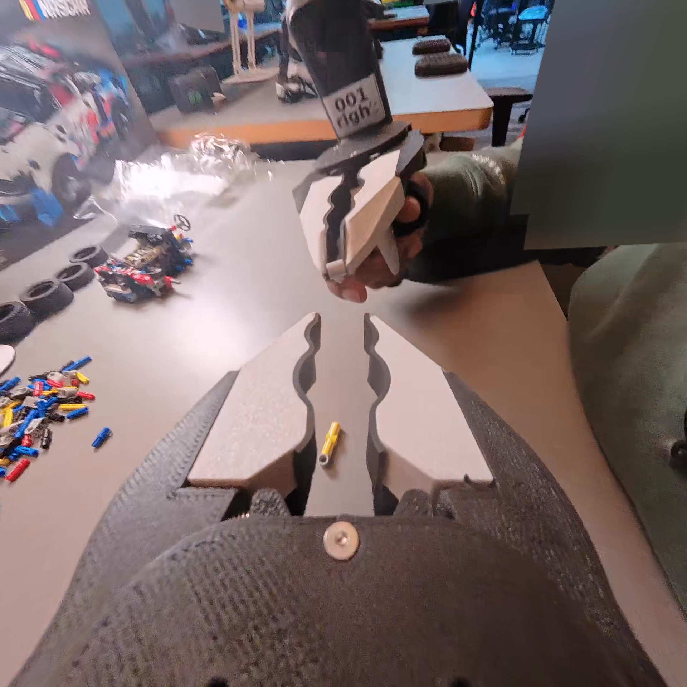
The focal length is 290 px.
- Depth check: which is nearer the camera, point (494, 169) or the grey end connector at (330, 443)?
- The grey end connector at (330, 443)
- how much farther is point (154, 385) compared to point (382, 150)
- Approximately 6.9 centimetres
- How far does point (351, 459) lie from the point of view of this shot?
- Approximately 20.6 centimetres
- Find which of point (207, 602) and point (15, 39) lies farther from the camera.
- Point (15, 39)
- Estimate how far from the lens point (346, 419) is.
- Approximately 22.6 centimetres
